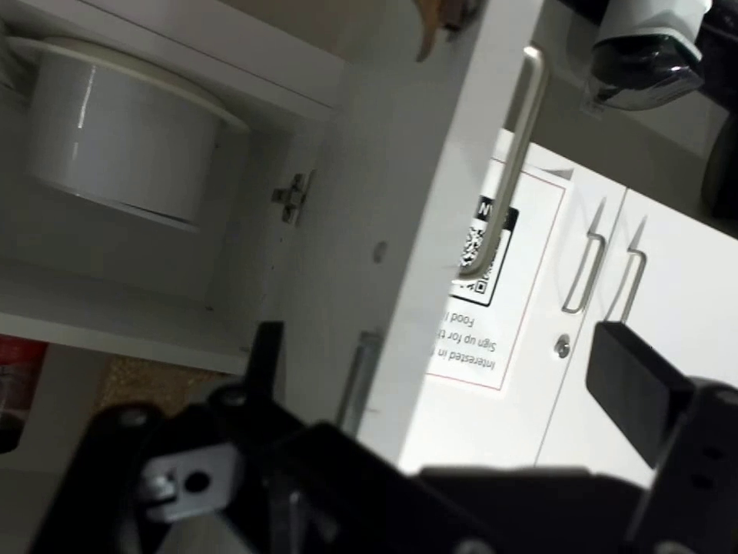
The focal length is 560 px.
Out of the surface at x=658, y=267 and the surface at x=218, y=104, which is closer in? The surface at x=218, y=104.
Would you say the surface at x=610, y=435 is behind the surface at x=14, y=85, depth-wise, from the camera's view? Yes.
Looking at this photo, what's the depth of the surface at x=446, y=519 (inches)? ~3.0 inches.
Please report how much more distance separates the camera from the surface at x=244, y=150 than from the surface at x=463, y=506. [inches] ~26.4 inches.
